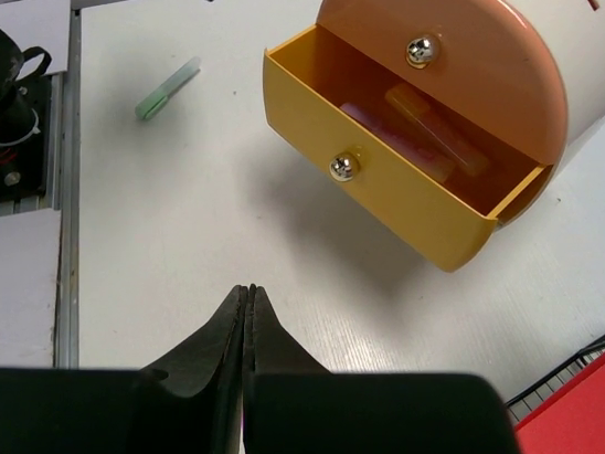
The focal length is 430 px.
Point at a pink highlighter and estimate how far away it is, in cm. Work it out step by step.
Location: (435, 165)
Endpoints: (344, 104), (450, 175)
Size in pixels = √((450 - 344)² + (175 - 104)²) = 128 px
Real size ≈ 11.4 cm
Depth = focal length · real size / size in pixels = 430 · 11.4 / 128 = 38.3 cm
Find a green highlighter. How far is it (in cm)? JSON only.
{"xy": [152, 104], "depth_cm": 55.6}
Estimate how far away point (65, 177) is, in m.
0.526
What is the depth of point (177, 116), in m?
0.562
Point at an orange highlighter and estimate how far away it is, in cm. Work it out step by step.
Location: (403, 96)
Endpoints: (393, 88), (484, 171)
Size in pixels = √((484 - 393)² + (171 - 88)²) = 123 px
Real size ≈ 11.4 cm
Depth = focal length · real size / size in pixels = 430 · 11.4 / 123 = 39.9 cm
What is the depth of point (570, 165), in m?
0.493
